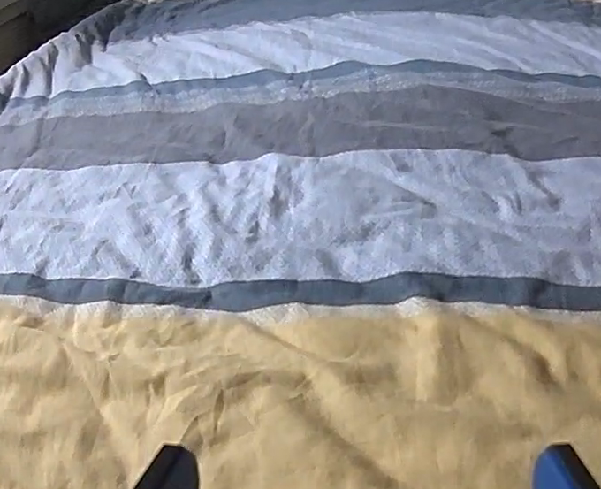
depth from camera for the surface at <35, 223>
1. 0.215 metres 2. 0.319 metres 3. 0.473 metres
3
Depth ordering question: the surface at <537, 33> in front of the surface at <453, 284> relative to the camera?
1. No 2. Yes
1
I need the actual distance from the surface at <35, 223> to the surface at <364, 306>, not the on-screen one.
1. 0.503 metres 2. 0.328 metres
2
